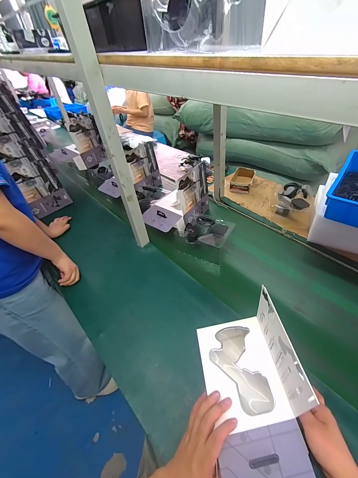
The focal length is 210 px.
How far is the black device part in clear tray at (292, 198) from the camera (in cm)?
90.1
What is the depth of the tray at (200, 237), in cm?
82.9
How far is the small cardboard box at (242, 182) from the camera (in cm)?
114.5
